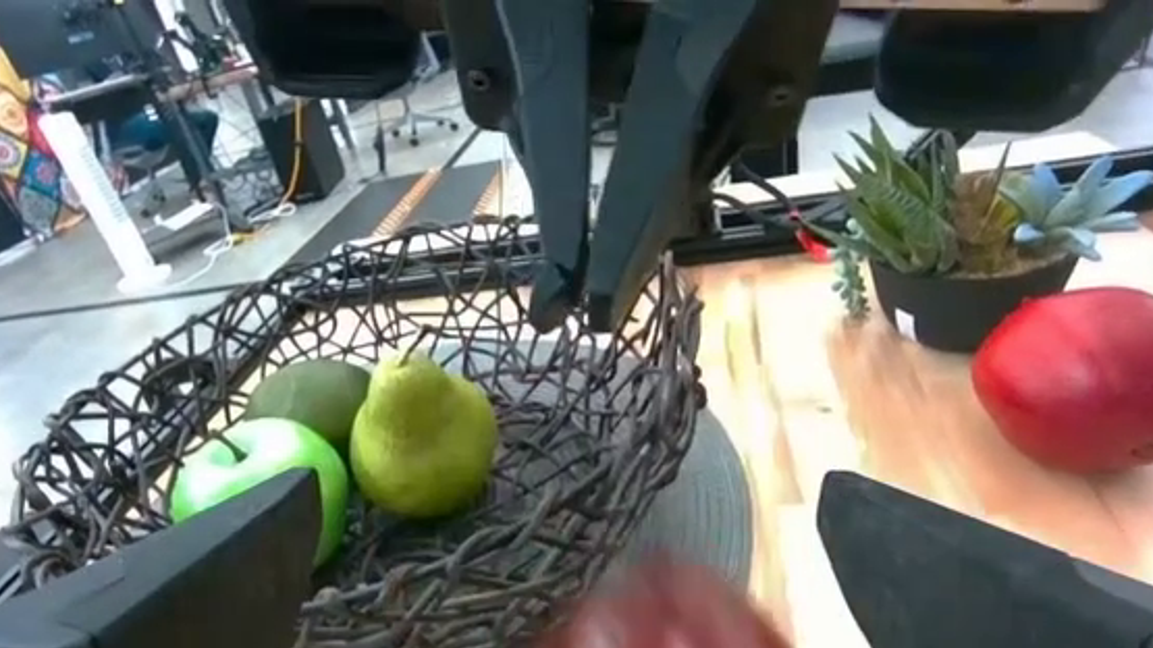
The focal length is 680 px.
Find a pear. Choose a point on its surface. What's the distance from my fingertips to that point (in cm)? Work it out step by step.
Where the fingertips would meet: pixel (575, 497), depth: about 11.0 cm
Pear: pixel (426, 424), depth: about 32.6 cm
Forward = object depth - fingertip depth = 32.6 - 11.0 = 21.6 cm
Right of the fingertips: about -5.2 cm
Down from the fingertips: about 0.3 cm
Straight-line distance = sqrt(forward^2 + right^2 + down^2) = sqrt(21.6^2 + (-5.2)^2 + 0.3^2) = 22.2 cm
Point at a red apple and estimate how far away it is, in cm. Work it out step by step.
Location: (1073, 362)
Edges: (1071, 291), (1071, 470)
Span in pixels = 470 - 291 = 179 px
True span: about 7.7 cm
Distance from the camera = focal length * true span / span in pixels = 680 * 7.7 / 179 = 29.3 cm
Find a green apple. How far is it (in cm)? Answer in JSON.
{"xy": [264, 447], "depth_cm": 32.1}
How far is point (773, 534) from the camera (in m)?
0.306
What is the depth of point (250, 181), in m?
3.829
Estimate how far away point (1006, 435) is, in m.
0.306
